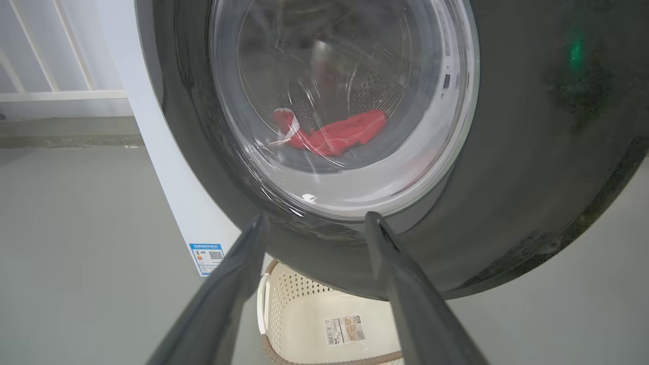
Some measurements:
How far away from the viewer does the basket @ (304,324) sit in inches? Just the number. 19.6
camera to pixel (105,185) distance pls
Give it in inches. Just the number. 33.0
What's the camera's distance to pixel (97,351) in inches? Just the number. 16.9
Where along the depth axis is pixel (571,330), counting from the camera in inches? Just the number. 19.2
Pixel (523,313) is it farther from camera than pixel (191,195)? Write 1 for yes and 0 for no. 1
